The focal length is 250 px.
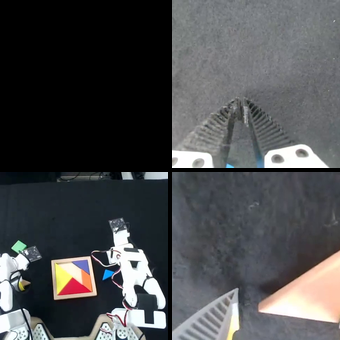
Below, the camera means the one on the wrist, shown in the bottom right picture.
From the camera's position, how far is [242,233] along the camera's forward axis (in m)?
0.103

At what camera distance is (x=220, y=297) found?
0.113m

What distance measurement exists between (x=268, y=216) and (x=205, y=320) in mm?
48

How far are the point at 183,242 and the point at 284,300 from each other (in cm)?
5.1

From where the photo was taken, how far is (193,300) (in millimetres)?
119

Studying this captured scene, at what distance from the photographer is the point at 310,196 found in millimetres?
95

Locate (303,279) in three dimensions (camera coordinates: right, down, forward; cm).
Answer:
(2.0, 1.0, 10.8)

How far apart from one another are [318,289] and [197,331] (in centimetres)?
5.2

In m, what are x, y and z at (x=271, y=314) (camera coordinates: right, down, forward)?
(0.007, 0.027, 0.118)

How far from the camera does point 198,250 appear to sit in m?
0.109

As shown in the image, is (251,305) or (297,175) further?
(251,305)

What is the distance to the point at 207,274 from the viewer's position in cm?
11.3

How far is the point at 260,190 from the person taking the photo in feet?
0.315

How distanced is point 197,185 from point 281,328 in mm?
74

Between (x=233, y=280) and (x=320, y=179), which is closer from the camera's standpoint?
(x=320, y=179)

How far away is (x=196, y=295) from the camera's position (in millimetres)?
118

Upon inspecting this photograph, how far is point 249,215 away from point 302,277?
0.035 meters

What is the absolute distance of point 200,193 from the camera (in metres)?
0.099

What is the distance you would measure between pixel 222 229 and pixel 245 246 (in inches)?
0.47

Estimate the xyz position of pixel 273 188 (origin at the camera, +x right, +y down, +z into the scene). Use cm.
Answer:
(0.6, -2.5, 9.5)
